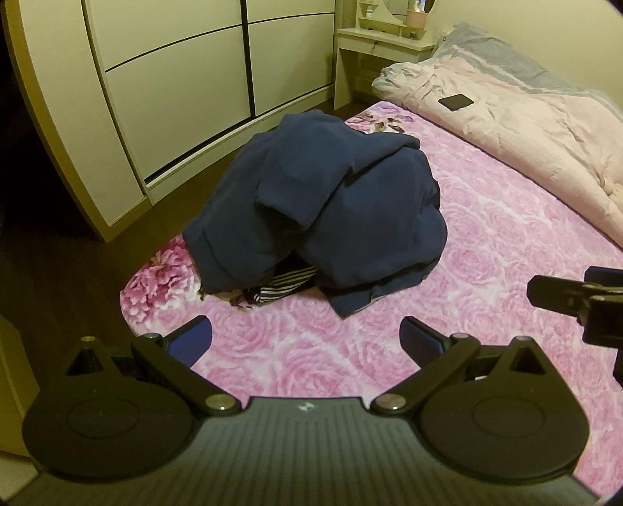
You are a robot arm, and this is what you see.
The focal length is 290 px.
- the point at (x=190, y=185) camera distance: 145 cm.
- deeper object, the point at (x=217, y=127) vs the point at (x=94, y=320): The point at (x=217, y=127).
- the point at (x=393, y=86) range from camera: 95 cm.
